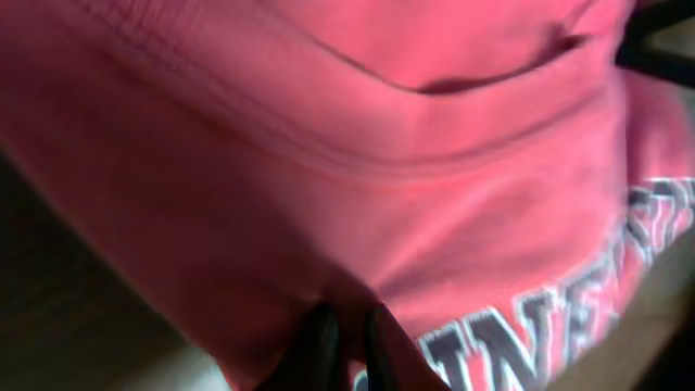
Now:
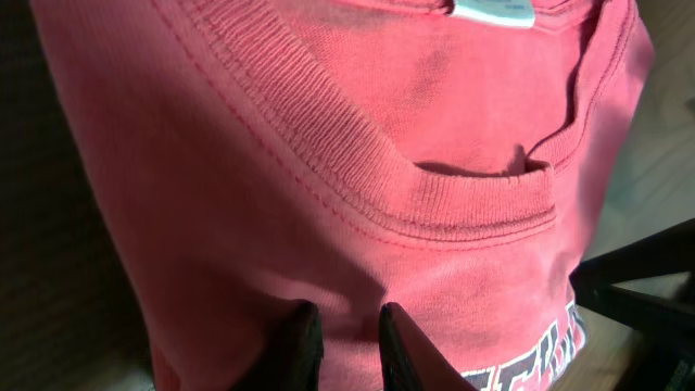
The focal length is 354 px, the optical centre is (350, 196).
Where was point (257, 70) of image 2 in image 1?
out of view
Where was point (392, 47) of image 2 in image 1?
out of view
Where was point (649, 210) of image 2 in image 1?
out of view
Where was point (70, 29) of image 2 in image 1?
out of view
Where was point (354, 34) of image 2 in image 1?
out of view
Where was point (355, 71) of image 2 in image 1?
out of view
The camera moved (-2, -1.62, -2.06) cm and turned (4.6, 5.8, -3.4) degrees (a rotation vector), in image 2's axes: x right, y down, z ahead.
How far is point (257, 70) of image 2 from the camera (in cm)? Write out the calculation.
Same point in image 1: out of view, so can't triangulate
Estimated depth ≈ 9.0 cm
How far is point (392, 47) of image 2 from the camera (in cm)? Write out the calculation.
Same point in image 1: out of view, so can't triangulate
Estimated depth ≈ 12.1 cm
